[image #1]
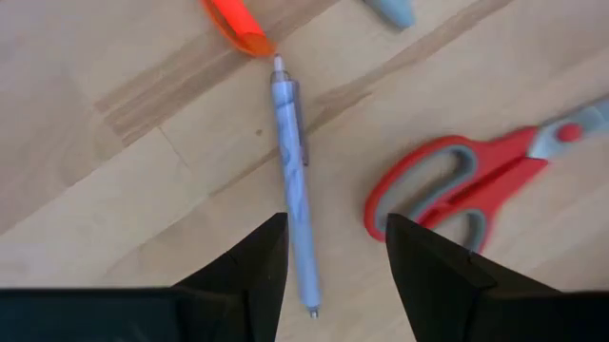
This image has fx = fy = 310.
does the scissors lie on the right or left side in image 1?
right
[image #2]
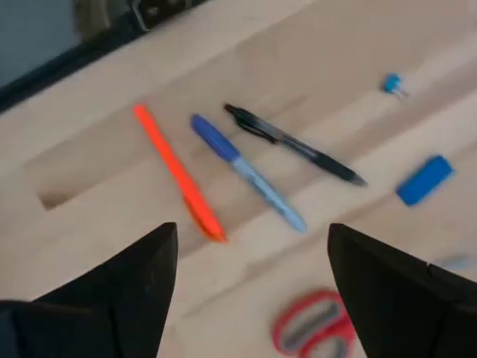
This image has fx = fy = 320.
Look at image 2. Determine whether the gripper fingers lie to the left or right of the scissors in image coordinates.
left
